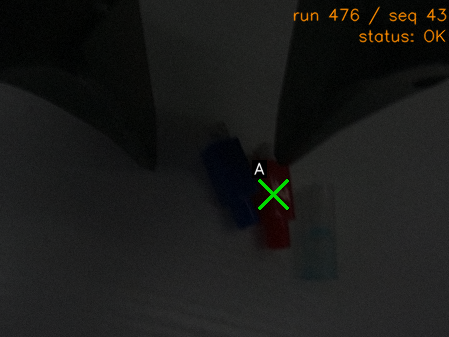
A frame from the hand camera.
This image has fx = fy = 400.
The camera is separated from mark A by 153 millimetres.
